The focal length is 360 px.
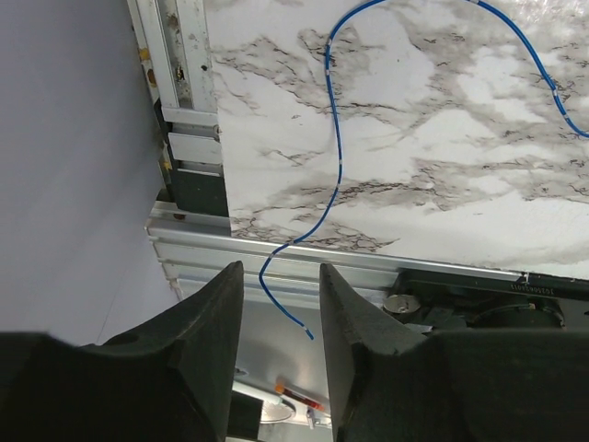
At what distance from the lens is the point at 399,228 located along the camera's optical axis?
0.24 metres

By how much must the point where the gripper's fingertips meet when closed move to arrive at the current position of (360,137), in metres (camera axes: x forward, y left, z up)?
(0.040, -0.040, 0.065)

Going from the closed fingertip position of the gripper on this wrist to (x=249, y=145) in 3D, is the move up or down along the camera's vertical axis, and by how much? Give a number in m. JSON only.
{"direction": "up", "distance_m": 0.063}

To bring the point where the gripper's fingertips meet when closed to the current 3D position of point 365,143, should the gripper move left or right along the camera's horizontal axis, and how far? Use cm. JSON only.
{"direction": "right", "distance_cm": 4.3}

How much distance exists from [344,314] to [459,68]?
126 millimetres

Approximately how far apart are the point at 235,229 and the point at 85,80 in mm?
129

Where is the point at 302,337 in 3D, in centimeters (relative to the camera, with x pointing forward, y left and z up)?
(39.4, -0.5, -12.2)

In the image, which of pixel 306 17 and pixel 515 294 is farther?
pixel 515 294

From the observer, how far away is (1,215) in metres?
0.13

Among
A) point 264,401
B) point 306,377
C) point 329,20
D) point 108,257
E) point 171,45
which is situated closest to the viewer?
point 329,20

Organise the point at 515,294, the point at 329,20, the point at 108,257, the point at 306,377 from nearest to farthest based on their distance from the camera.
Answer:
the point at 329,20 < the point at 108,257 < the point at 515,294 < the point at 306,377

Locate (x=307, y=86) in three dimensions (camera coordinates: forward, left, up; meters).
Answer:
(0.170, -0.005, 0.066)

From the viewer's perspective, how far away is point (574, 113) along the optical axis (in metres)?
0.17

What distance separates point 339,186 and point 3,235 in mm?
161

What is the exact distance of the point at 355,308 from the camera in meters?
0.09

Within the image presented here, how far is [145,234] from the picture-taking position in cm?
26.8

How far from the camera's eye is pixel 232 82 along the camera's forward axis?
0.567 ft

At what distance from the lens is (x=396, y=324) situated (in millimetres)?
84

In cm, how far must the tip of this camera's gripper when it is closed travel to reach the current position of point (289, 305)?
19.8

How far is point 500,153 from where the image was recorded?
7.34 inches

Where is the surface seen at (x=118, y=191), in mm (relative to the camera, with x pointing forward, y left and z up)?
(214, 107, 20)

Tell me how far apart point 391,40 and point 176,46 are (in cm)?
11.1

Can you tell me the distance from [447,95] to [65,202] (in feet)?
0.61

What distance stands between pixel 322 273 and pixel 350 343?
0.206ft

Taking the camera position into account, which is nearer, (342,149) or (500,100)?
(500,100)

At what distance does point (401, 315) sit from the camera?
314 mm

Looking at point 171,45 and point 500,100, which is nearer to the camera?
point 500,100
